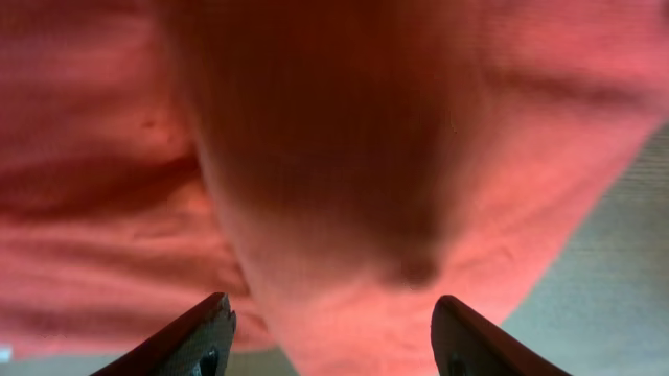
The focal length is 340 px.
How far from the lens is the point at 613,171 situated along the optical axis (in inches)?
5.42

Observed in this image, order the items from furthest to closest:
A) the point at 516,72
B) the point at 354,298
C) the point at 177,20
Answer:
the point at 354,298 → the point at 516,72 → the point at 177,20

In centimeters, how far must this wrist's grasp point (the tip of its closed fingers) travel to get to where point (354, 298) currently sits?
6.7

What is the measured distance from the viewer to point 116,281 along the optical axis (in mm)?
141

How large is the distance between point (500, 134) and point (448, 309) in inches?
2.64

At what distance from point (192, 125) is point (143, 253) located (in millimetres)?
62

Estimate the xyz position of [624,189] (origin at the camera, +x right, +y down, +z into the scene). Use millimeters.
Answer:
(127, 1, 145)

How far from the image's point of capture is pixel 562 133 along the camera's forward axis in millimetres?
122

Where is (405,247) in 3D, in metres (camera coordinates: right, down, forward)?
(0.031, 0.025, 0.144)

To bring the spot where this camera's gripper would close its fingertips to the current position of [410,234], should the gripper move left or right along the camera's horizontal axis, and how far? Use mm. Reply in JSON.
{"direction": "right", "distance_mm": 33}

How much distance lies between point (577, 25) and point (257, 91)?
96mm

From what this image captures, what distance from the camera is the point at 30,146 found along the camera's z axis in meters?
0.102

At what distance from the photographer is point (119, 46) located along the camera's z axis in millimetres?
89

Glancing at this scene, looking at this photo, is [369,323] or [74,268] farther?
[369,323]

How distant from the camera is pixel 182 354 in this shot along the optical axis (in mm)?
65

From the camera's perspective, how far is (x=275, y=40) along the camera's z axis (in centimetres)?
8.8

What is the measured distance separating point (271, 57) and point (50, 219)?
0.099m

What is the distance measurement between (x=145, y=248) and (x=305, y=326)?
0.085m

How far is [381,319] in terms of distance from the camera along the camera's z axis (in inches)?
6.84

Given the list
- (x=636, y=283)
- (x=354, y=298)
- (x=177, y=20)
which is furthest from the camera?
(x=636, y=283)

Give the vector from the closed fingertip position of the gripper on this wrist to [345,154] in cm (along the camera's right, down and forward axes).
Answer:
(0.5, -4.6, 2.0)

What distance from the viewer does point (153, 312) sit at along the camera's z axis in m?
0.157

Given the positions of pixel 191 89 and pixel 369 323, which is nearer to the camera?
pixel 191 89

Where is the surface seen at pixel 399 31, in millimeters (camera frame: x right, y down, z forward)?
(18, -42, 91)

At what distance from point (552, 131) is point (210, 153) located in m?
0.119

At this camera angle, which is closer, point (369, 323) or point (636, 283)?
point (369, 323)

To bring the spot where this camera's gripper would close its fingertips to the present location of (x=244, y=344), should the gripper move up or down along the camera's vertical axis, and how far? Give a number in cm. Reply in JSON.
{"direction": "down", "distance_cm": 5.0}
